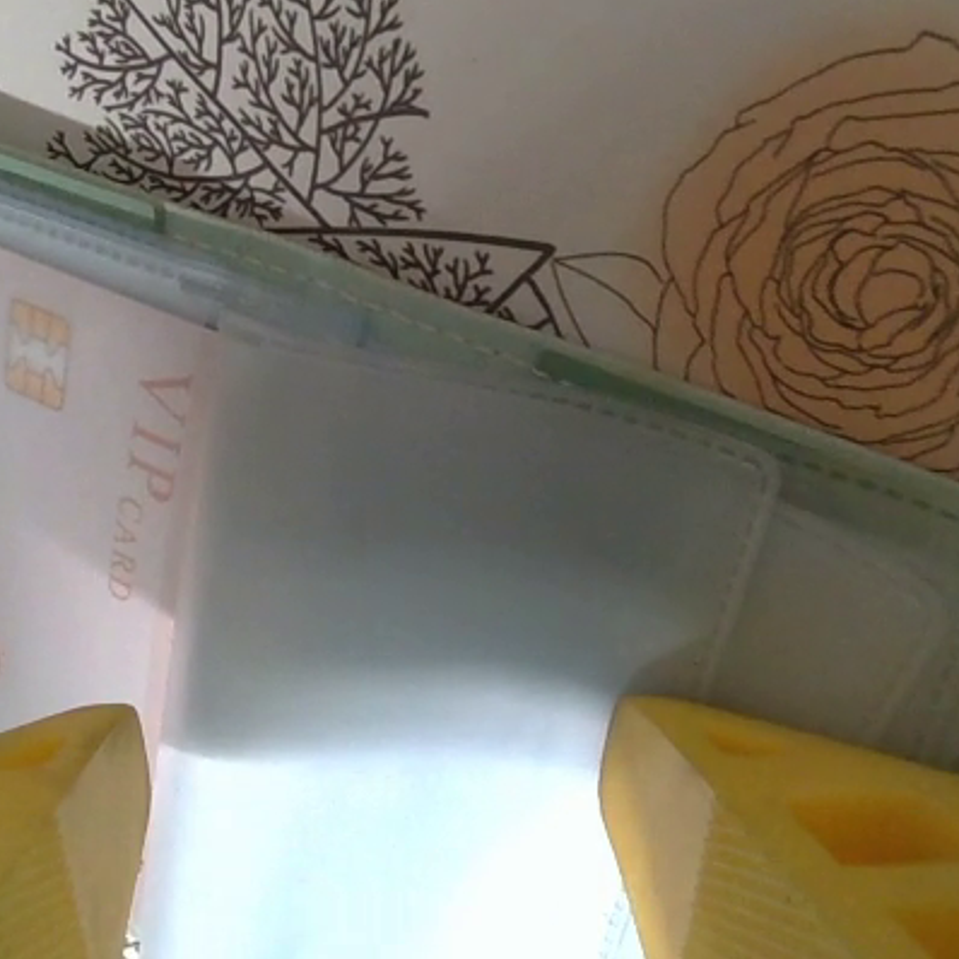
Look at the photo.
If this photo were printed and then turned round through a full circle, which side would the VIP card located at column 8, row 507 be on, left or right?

left

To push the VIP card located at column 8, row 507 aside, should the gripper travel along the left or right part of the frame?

left

